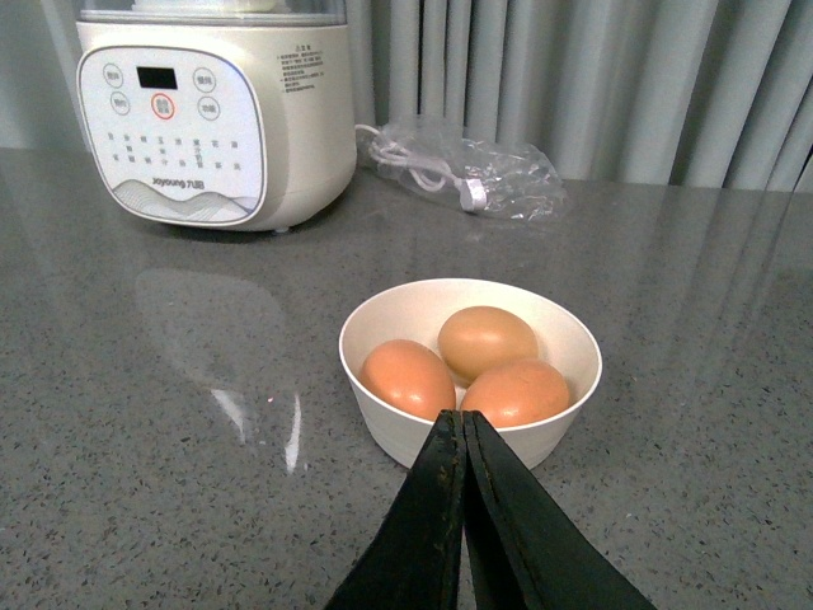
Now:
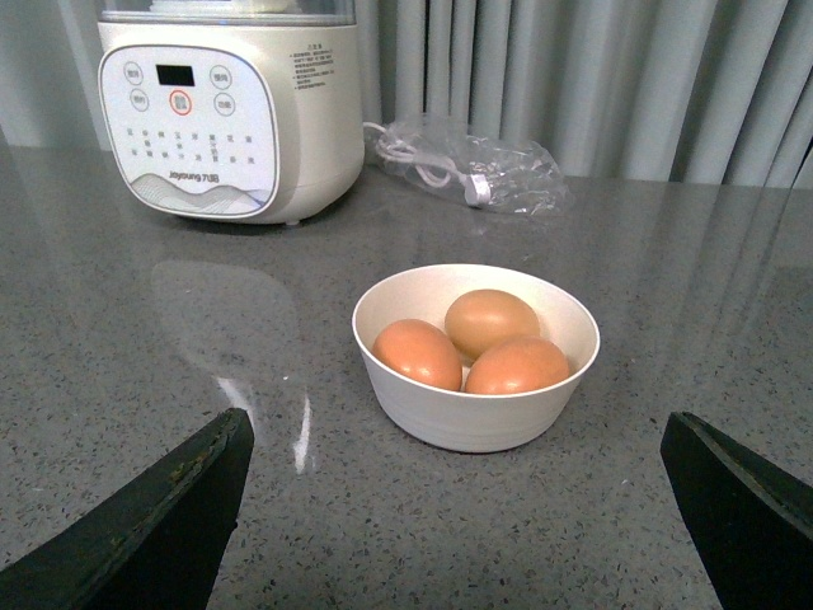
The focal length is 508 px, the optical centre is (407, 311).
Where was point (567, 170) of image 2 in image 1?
[564, 174]
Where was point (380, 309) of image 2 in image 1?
[369, 328]
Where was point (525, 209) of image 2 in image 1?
[522, 214]
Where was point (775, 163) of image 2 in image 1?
[776, 166]
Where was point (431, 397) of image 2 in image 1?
[421, 428]
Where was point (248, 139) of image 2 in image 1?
[233, 144]
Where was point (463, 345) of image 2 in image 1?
[457, 366]
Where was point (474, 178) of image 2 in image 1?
[469, 183]
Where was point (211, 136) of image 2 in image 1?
[195, 141]
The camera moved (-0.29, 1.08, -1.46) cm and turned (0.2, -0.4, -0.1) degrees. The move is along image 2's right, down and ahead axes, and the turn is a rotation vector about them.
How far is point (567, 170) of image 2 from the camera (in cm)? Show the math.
In image 1: (564, 174)
Lens distortion: small
With the camera's turn undone = (564, 174) rotated by (-0.2, 0.4, 0.1) degrees = (568, 176)
Shift in y = 176 - 170 = 6 px, too small to triangulate
Depth: about 66.0 cm
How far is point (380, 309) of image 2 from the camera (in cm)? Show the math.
In image 1: (369, 328)
Lens distortion: small
With the camera's turn undone = (369, 328) rotated by (-0.2, 0.4, 0.1) degrees = (373, 330)
Shift in y = 330 - 309 = 21 px
Pixels from centre = 330 - 311 = 19 px
Depth = (focal length * move down - pixels from centre * move ahead) / shift = (508 * 1.08 - 19 * (-1.46)) / 21 = (548.64 - (-27.74)) / 21 = 576.38 / 21 = 27.4 cm
